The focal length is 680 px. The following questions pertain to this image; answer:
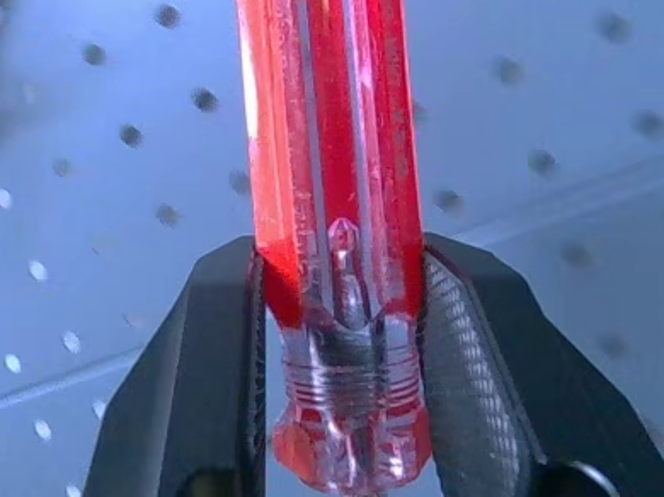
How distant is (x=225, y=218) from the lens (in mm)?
164

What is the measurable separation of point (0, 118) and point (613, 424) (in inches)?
6.55

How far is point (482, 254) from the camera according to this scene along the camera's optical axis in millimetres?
89

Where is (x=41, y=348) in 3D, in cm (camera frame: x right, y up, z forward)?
(-8.3, -2.9, 18.9)

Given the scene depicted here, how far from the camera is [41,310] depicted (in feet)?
0.610

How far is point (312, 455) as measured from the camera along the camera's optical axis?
0.095 metres

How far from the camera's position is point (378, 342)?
93 mm

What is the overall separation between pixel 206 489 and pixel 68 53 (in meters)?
0.137

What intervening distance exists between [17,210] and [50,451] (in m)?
0.073

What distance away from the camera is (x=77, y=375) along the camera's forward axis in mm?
188

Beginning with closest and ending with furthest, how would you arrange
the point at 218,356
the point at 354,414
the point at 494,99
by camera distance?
the point at 218,356 → the point at 354,414 → the point at 494,99

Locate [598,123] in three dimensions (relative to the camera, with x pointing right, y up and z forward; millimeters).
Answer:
(56, 27, 144)

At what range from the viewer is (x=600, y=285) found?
0.154m

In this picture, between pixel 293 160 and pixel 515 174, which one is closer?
pixel 293 160

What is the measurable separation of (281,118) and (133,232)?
0.095 meters

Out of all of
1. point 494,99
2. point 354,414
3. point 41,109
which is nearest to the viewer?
point 354,414

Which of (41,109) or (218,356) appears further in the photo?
(41,109)

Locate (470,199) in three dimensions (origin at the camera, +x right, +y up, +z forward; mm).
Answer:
(31, 11, 154)

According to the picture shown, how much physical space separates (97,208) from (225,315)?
110mm

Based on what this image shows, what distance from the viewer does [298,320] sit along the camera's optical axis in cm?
9.3

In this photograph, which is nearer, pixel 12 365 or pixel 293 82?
pixel 293 82

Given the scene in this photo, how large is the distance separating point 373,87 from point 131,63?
94 millimetres

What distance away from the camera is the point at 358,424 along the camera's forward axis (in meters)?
0.095
